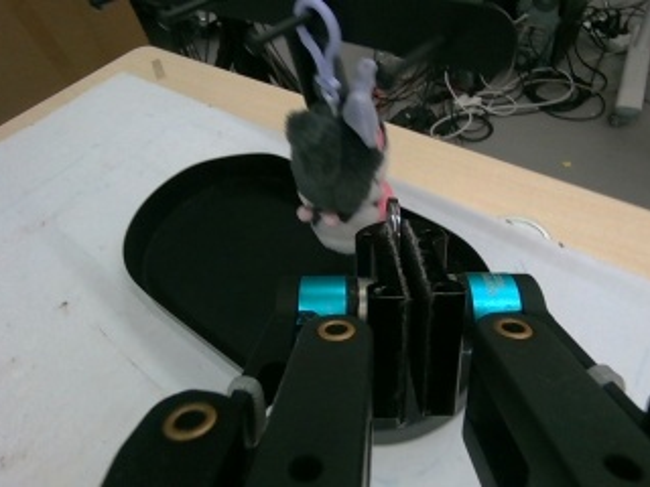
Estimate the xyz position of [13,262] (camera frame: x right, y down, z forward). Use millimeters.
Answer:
(-273, 17, 402)

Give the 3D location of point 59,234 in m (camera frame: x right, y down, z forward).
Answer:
(-0.241, -0.008, 0.416)

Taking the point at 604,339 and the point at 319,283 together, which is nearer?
the point at 319,283

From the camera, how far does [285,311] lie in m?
0.084

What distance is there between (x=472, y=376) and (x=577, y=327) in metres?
0.237

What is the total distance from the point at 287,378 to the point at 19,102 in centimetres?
204.9

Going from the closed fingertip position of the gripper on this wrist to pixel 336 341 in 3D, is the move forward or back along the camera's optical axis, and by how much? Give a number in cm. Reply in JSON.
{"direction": "back", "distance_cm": 4.4}

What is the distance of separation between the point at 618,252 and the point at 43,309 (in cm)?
44.7

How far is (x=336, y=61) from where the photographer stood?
0.209m

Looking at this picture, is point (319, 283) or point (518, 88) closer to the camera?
point (319, 283)

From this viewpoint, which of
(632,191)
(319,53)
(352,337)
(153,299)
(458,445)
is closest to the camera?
(352,337)

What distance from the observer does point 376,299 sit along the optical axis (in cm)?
8.0

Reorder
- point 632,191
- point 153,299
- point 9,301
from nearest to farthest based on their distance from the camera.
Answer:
point 153,299, point 9,301, point 632,191

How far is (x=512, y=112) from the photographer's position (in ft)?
4.631

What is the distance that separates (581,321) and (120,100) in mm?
554

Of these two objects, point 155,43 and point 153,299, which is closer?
point 153,299

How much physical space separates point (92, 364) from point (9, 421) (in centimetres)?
5.8

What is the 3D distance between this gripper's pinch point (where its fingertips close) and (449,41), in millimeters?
100

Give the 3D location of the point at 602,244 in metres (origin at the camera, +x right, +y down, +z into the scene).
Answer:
(0.213, 0.001, 0.325)

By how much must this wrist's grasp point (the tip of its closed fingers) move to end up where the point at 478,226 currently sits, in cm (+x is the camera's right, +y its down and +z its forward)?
(10.3, -2.0, 22.1)

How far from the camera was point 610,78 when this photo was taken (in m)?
1.425

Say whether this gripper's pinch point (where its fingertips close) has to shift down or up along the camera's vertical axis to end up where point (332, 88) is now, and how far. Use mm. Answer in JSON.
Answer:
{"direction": "up", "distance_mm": 82}

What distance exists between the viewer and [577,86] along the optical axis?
1390mm

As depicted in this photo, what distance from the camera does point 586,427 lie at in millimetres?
49

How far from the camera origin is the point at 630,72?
4.374 feet

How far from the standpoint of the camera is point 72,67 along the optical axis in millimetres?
1733

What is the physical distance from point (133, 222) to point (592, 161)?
127.9 centimetres
